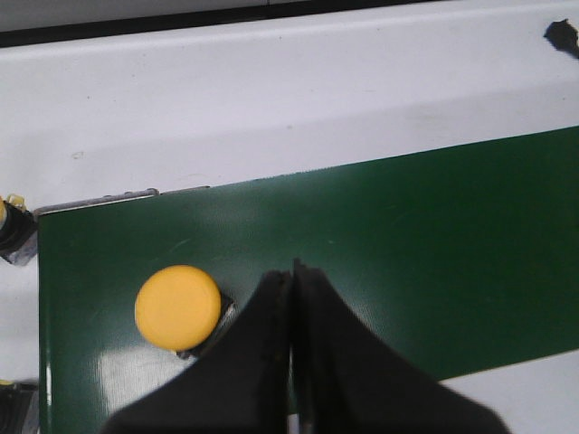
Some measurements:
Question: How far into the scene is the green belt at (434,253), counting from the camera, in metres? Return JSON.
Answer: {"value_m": 0.290}

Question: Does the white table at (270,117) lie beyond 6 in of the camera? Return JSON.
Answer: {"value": true}

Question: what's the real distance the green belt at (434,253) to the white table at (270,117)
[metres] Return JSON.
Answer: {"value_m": 0.187}

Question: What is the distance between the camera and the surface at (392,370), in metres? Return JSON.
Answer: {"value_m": 0.070}

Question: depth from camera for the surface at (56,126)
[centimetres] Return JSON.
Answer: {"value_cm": 38.2}

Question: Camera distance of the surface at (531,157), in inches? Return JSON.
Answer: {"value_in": 12.4}

